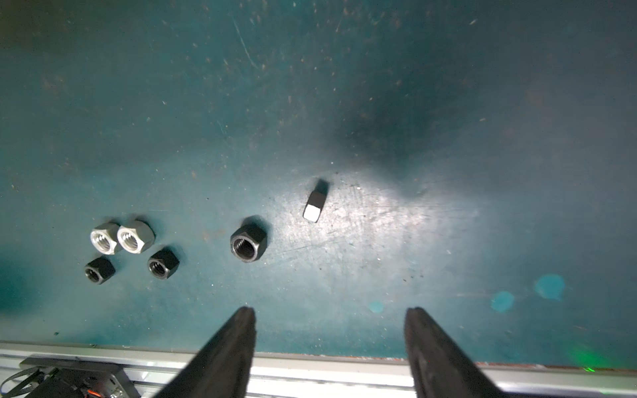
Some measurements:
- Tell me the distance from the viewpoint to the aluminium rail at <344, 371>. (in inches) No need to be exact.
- 8 inches
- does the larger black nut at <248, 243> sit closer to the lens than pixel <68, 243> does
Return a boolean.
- true
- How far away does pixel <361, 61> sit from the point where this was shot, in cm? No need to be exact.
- 12 centimetres
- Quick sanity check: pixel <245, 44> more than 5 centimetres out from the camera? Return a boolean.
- true
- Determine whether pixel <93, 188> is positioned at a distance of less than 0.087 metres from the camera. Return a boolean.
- false
